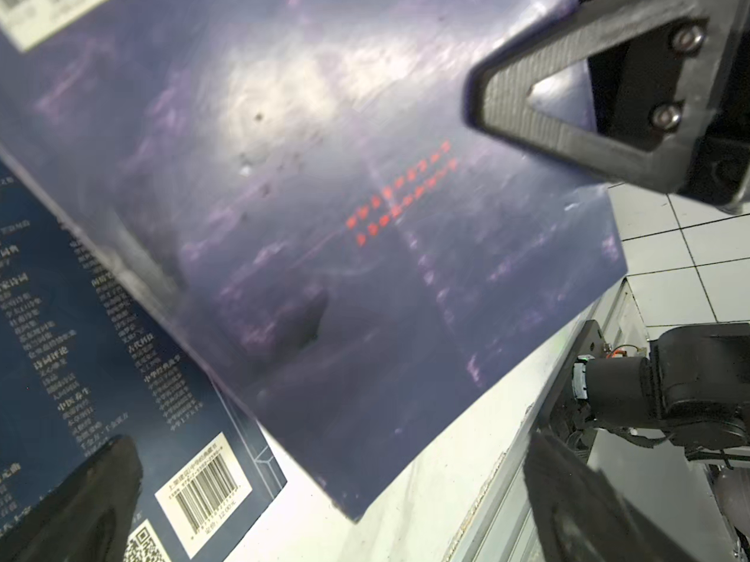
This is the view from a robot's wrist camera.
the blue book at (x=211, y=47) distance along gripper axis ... 1.0 inches
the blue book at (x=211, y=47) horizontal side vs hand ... Left
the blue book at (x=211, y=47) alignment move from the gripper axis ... Left: 0.9 inches, up: 3.2 inches
